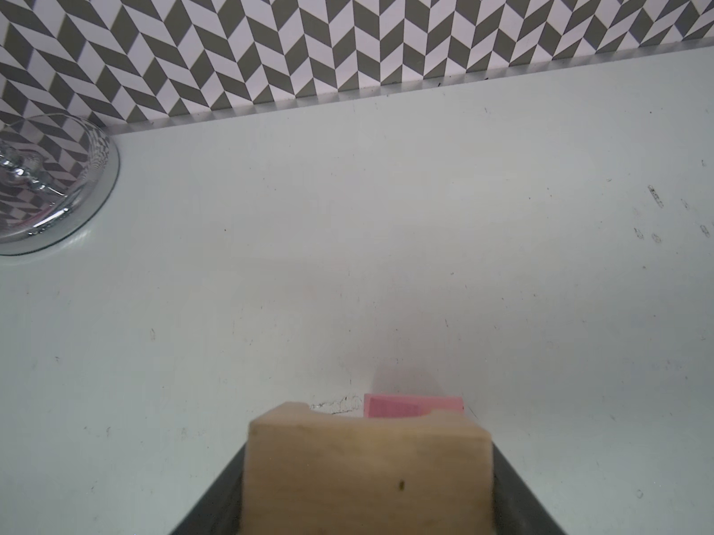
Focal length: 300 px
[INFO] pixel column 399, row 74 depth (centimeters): 33.1
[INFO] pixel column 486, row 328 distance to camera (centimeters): 21.8
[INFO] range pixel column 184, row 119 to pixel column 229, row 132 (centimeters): 5.5
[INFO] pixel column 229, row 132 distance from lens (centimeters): 32.1
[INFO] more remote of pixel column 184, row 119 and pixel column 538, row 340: pixel column 184, row 119
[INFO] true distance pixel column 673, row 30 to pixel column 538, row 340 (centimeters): 37.9
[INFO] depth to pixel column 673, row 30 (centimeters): 33.8
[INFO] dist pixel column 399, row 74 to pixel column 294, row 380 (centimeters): 31.1
